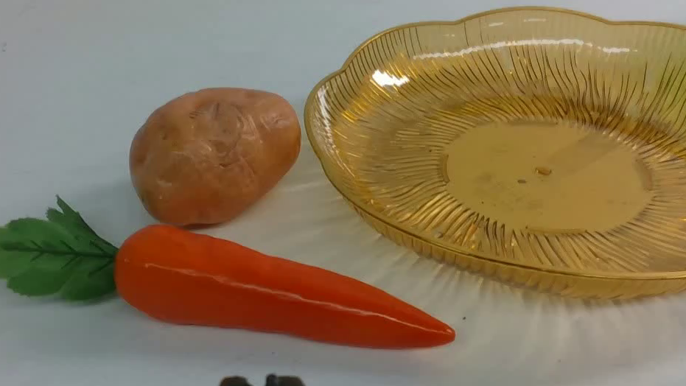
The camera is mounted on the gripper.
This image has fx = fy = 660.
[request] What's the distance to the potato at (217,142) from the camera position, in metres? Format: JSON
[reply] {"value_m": 0.313}
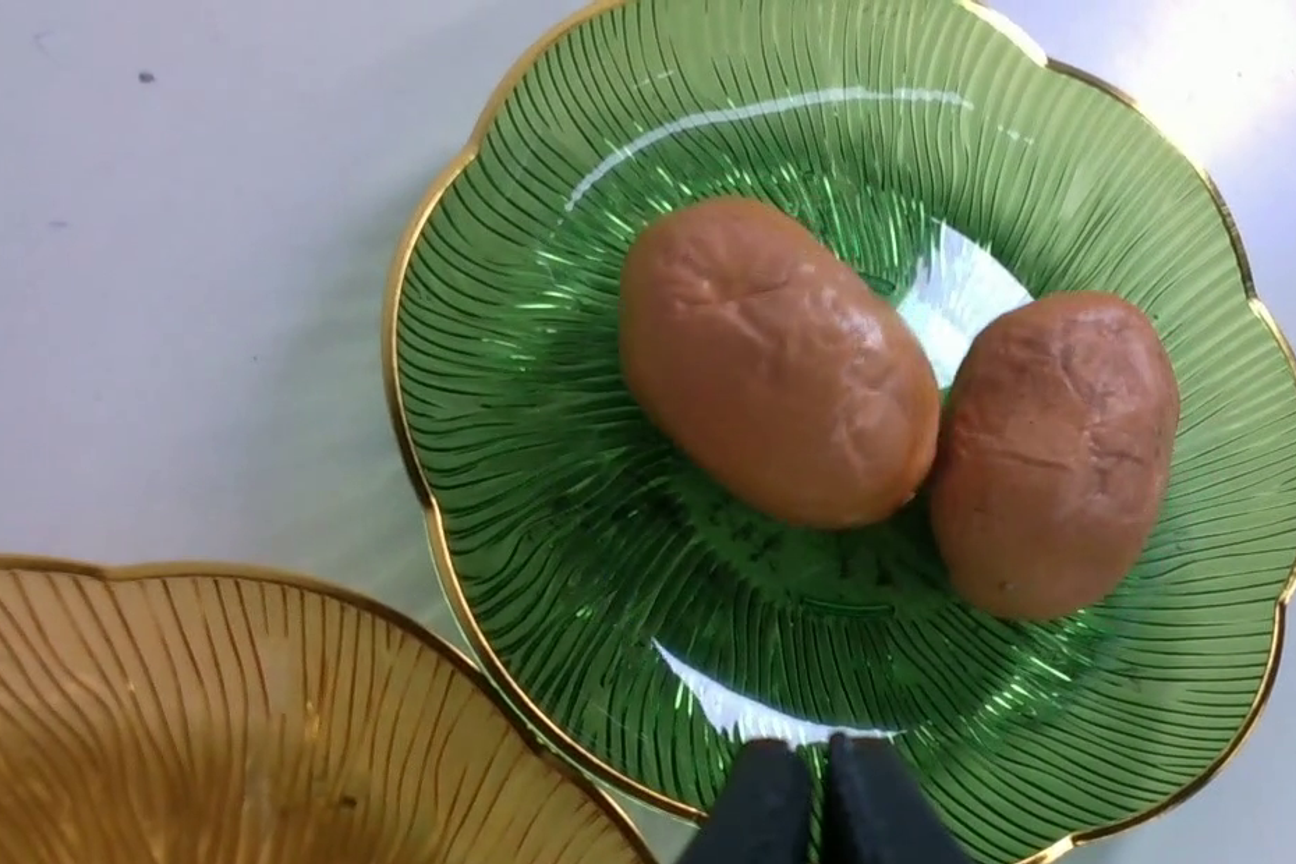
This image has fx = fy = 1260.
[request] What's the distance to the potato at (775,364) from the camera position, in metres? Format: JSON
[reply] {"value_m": 0.265}
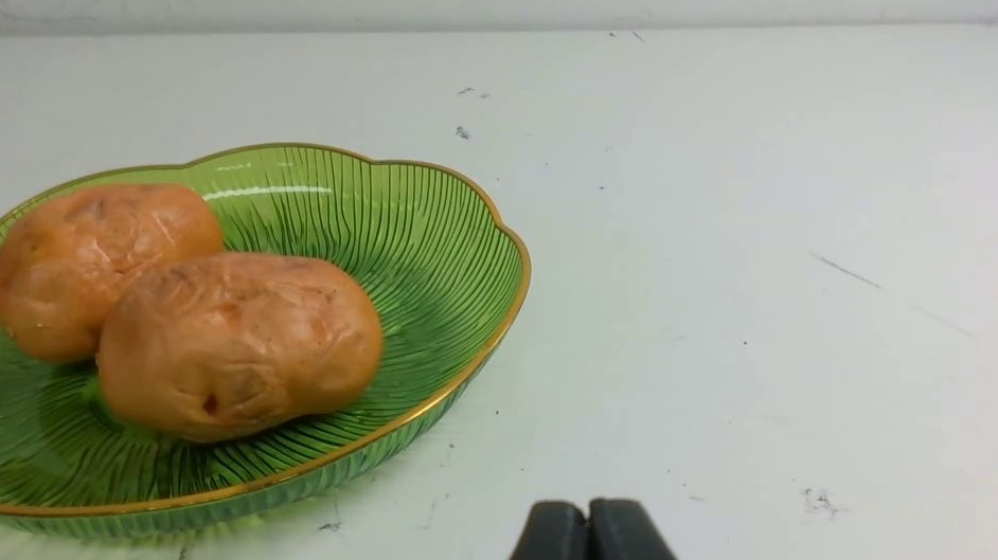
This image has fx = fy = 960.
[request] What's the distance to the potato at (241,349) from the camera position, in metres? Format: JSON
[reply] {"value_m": 0.320}
